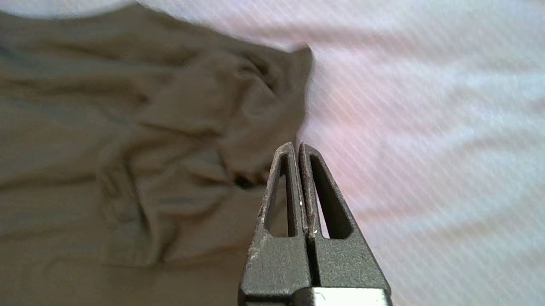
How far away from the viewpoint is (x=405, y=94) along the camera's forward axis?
0.695 ft

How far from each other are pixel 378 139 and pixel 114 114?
0.713 feet

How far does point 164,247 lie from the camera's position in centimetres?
20.9

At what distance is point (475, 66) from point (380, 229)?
0.484ft

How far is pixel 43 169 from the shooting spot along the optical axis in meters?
0.22

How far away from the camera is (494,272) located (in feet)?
0.65

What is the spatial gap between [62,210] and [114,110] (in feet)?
0.30

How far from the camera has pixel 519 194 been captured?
0.659 feet

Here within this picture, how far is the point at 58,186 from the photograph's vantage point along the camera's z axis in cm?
22.4

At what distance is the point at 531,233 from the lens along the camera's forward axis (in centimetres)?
19.8

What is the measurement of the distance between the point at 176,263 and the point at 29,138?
0.16 metres

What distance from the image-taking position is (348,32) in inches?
8.62

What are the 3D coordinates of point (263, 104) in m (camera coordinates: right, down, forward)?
(-0.008, -0.037, 0.206)

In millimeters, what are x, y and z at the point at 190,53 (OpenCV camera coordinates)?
(-69, -83, 225)

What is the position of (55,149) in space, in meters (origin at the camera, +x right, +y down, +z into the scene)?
(-0.180, -0.003, 0.222)

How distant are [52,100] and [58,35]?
58mm

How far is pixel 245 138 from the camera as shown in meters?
0.19
